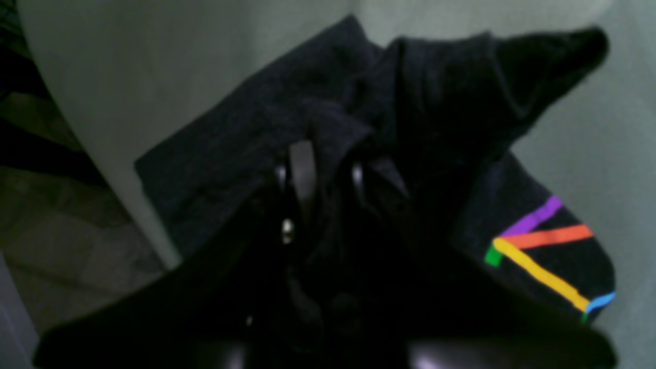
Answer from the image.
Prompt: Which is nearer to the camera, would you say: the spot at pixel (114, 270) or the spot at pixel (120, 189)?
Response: The spot at pixel (120, 189).

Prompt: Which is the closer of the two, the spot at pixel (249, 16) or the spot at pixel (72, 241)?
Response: The spot at pixel (249, 16).

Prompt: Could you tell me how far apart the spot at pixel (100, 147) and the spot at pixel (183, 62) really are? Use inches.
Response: 3.4 inches.

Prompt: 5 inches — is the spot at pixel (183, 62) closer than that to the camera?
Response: No.

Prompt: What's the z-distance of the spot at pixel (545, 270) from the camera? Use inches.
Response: 4.4 inches.

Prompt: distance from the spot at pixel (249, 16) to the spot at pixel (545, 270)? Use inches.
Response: 8.8 inches.

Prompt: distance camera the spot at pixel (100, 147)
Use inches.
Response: 8.0 inches.

